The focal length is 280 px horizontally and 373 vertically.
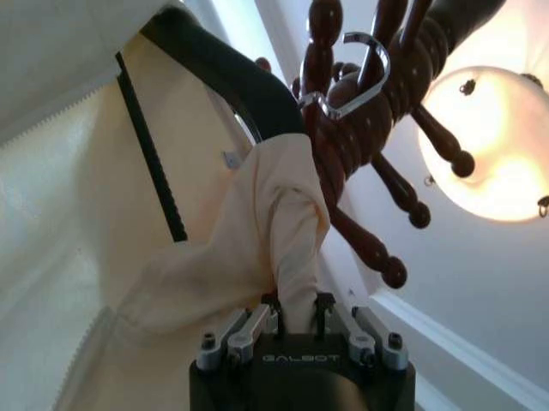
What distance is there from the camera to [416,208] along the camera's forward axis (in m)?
0.376

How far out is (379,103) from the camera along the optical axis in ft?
1.108

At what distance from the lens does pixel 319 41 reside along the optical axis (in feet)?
0.775

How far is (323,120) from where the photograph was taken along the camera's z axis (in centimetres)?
32.5
